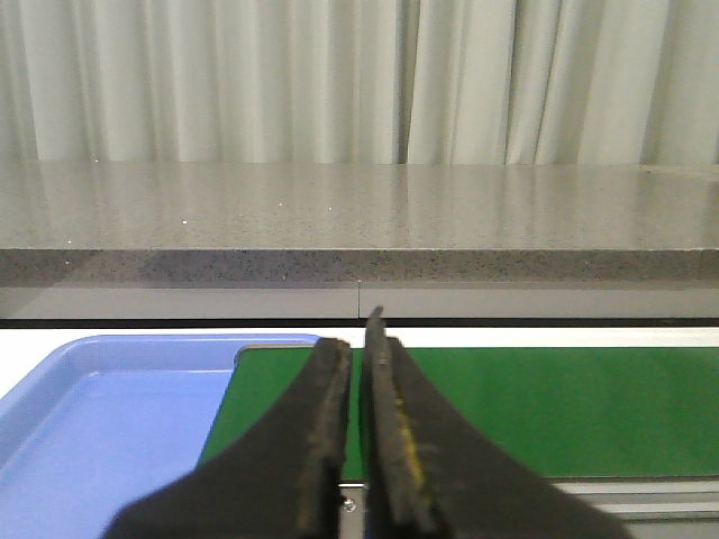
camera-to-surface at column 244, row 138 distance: 113.2 cm
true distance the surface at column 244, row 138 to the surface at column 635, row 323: 80.3 cm
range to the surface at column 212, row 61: 107.7 cm
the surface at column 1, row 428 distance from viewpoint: 41.0 cm
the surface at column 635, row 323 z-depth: 63.9 cm
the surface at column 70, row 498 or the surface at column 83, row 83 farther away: The surface at column 83, row 83
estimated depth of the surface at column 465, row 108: 112.4 cm
